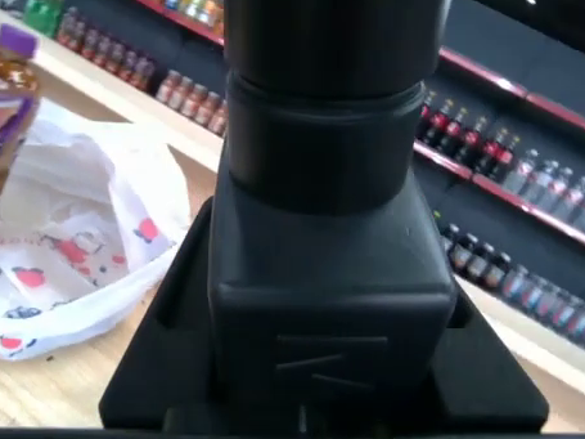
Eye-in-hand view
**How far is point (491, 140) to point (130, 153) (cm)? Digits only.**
186.7

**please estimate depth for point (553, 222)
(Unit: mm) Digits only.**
1904

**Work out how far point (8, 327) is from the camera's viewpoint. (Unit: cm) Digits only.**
32.6

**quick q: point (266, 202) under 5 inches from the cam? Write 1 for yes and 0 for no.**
1

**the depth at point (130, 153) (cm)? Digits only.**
45.1

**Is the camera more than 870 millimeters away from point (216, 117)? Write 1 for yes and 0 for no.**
1

